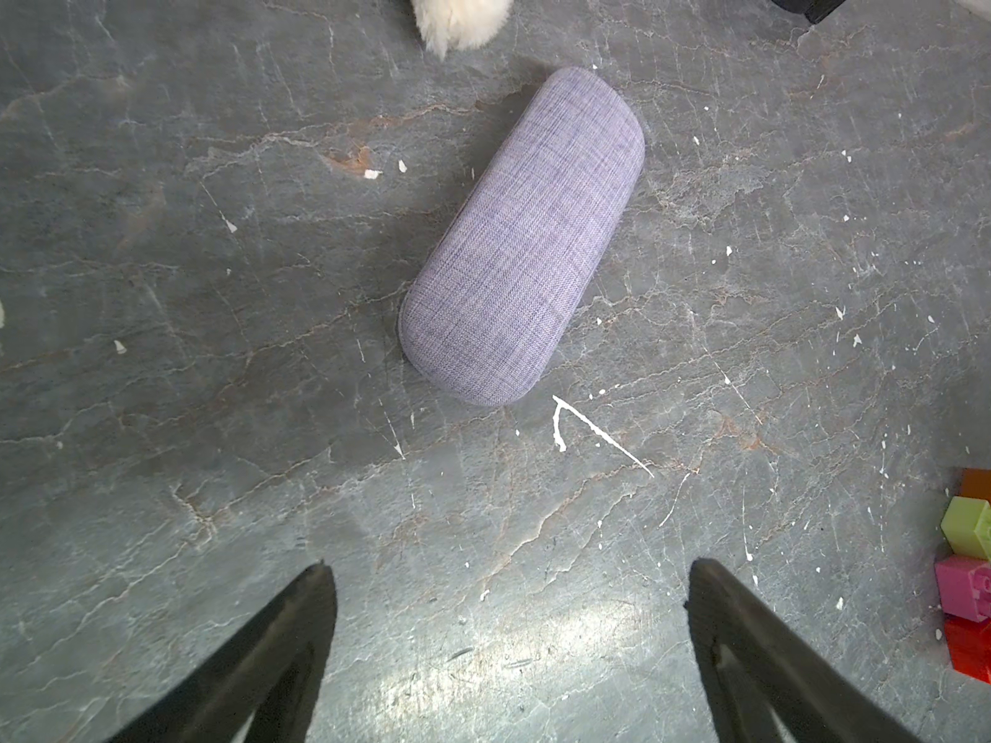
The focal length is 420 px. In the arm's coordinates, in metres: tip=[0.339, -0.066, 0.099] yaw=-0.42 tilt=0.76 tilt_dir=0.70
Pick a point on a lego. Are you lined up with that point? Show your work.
Lego: at (975, 577)
Spot straight below the gripper: (434, 526)
Gap right in the image ≈ 0.376 m
Gap up in the image ≈ -0.055 m
Image right, in the arm's axes = (cos(yaw), sin(yaw)) = (cos(-0.42), sin(-0.42)) = (0.913, -0.408)
Image up, in the arm's axes = (-sin(yaw), cos(yaw)) = (0.408, 0.913)
Move = gap right * image right + gap up * image up = 0.376 * (0.913, -0.408) + (-0.055) * (0.408, 0.913) = (0.321, -0.204) m
Goal = tip + move = (0.339, -0.066) + (0.321, -0.204) = (0.660, -0.270) m
Length of the move = sqrt(0.321^2 + (-0.204)^2) = 0.380 m
Lined up (within 0.02 m)? 0.380 >= 0.02, so no
